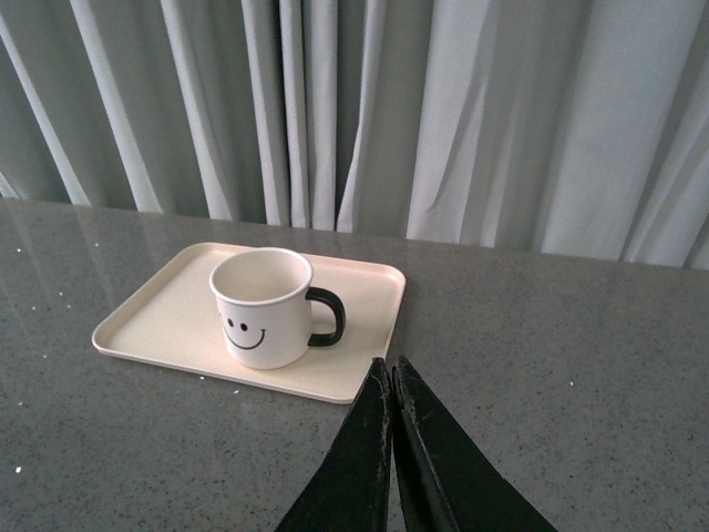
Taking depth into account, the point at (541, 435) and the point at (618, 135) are 352 millimeters apart.
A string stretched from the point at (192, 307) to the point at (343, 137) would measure 297 millimeters.
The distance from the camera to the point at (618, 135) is 499 millimeters.
